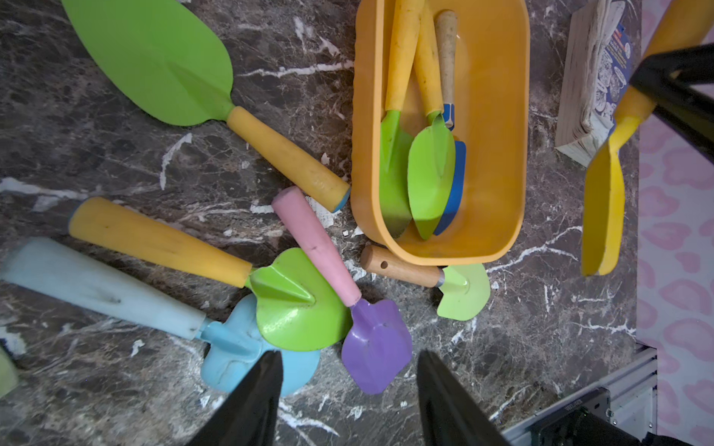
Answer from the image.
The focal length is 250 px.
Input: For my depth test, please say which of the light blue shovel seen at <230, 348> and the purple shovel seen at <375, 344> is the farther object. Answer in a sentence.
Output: Measured from the camera, the farther of the light blue shovel seen at <230, 348> and the purple shovel seen at <375, 344> is the purple shovel.
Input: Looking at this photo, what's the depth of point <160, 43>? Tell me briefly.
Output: The range from the camera to point <160, 43> is 16.4 cm.
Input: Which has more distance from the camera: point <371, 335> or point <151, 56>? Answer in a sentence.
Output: Measured from the camera, the farther of point <151, 56> and point <371, 335> is point <371, 335>.
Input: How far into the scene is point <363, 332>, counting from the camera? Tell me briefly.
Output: The range from the camera to point <363, 332> is 21.9 cm.
